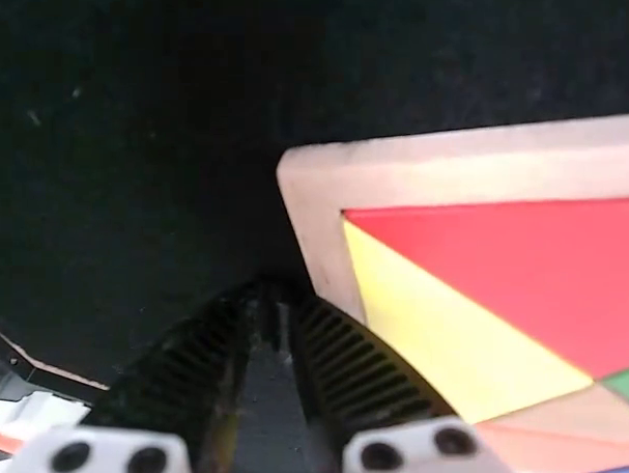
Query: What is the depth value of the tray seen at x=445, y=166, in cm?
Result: 8.6 centimetres
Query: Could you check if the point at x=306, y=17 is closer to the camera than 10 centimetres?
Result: Yes
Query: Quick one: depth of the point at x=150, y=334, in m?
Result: 0.161 metres
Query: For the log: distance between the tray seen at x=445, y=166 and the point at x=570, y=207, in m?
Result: 0.024 metres
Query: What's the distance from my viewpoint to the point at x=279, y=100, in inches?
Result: 3.5 inches
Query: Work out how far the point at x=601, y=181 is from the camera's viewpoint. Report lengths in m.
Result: 0.081 metres
